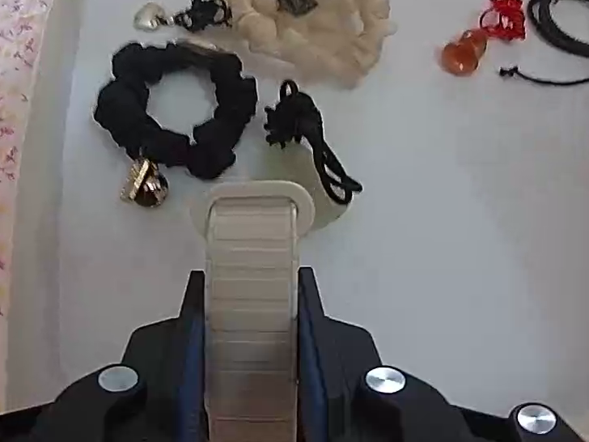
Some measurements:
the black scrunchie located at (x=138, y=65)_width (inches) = 2.2
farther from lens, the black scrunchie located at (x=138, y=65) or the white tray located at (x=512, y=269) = black scrunchie
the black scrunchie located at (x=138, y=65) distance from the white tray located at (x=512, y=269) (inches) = 6.4
